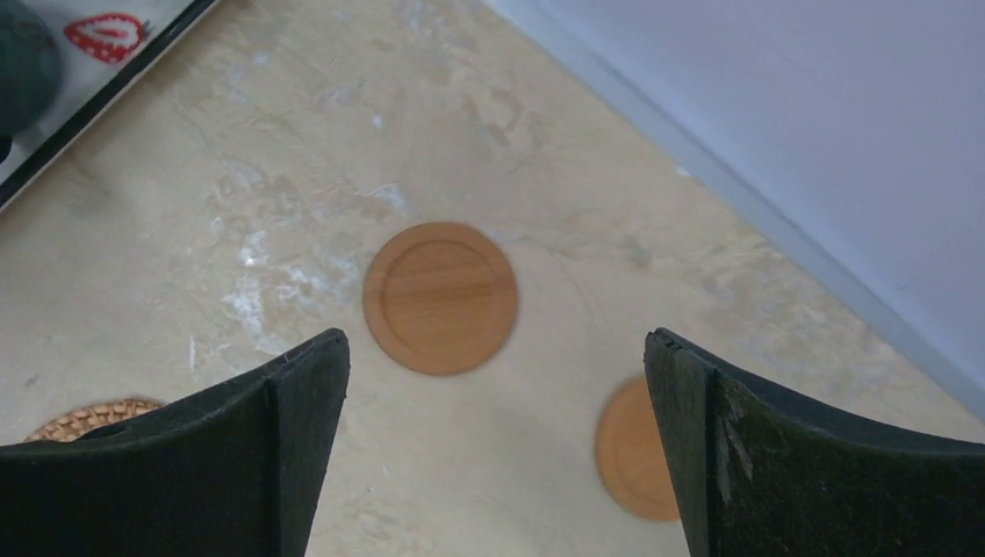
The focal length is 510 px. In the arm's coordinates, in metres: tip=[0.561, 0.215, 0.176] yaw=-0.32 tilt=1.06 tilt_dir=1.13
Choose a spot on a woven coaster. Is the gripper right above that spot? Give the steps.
Woven coaster: at (70, 424)
Spot straight below the gripper: (447, 351)
Offset right in the picture ~ -0.192 m
Offset up in the picture ~ -0.037 m
Picture right, in the arm's axes = (cos(yaw), sin(yaw)) = (cos(-0.32), sin(-0.32)) = (0.949, -0.315)
Picture up, in the arm's axes = (-sin(yaw), cos(yaw)) = (0.315, 0.949)
Move = offset right * picture right + offset up * picture up = -0.192 * (0.949, -0.315) + (-0.037) * (0.315, 0.949) = (-0.194, 0.025) m
Target = tip + move = (0.561, 0.215) + (-0.194, 0.025) = (0.367, 0.240) m
Distance to move = sqrt((-0.194)**2 + 0.025**2) = 0.196 m
Lined up (within 0.02 m)? 0.196 >= 0.02, so no
